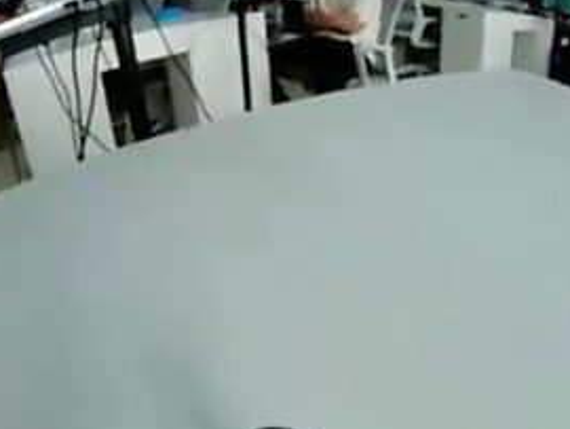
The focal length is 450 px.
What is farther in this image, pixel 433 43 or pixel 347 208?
pixel 433 43

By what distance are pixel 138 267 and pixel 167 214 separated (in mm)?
66

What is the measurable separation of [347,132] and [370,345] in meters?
0.296

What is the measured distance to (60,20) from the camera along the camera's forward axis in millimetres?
469

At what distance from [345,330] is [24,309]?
0.192 m

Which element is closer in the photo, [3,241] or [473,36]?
[3,241]

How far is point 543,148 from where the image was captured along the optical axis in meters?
0.427

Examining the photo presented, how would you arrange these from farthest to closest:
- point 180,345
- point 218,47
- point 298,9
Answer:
point 298,9, point 218,47, point 180,345

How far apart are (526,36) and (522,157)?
3.512m

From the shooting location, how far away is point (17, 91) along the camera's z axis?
1535mm

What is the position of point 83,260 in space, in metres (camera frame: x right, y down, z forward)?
(-0.136, 0.029, 0.280)

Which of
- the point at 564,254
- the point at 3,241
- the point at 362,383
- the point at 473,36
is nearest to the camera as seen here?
the point at 362,383

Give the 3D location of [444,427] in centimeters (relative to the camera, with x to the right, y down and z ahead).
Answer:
(6.8, 8.7, 16.3)

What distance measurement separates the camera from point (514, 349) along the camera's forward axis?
0.646ft

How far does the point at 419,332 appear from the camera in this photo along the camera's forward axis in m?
0.213

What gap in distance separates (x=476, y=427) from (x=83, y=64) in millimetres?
1852

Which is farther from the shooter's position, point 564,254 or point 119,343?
point 564,254

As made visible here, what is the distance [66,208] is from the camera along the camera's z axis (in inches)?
13.80

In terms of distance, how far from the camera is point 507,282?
0.798 feet

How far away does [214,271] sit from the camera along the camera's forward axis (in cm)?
26.4

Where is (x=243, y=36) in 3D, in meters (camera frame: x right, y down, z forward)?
(-0.151, -0.704, 1.664)

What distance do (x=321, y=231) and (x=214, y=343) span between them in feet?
0.383

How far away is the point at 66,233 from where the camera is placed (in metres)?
0.312
